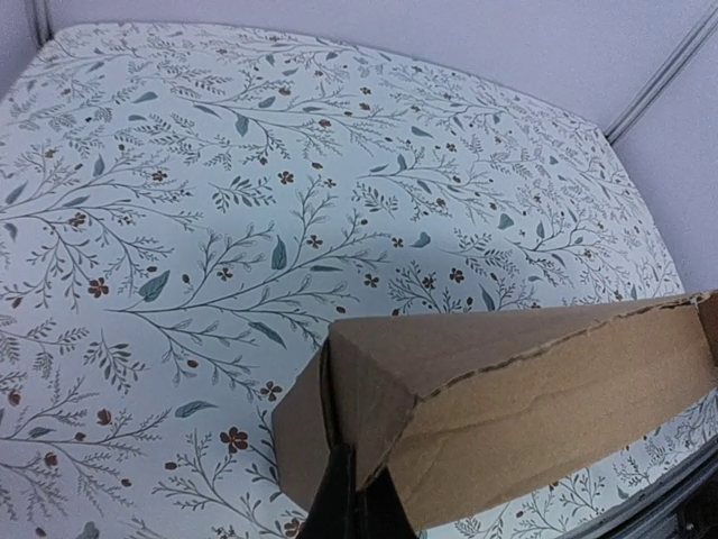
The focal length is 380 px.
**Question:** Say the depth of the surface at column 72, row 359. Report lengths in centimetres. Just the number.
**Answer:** 23.0

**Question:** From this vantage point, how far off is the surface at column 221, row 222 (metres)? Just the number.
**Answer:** 0.329

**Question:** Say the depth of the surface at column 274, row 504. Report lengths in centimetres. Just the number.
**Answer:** 22.7

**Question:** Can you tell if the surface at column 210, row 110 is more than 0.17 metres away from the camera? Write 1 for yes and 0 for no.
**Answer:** 1

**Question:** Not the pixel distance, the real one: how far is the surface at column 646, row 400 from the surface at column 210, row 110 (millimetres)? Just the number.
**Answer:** 466

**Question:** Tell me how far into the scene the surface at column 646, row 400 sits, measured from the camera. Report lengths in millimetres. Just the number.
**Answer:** 139

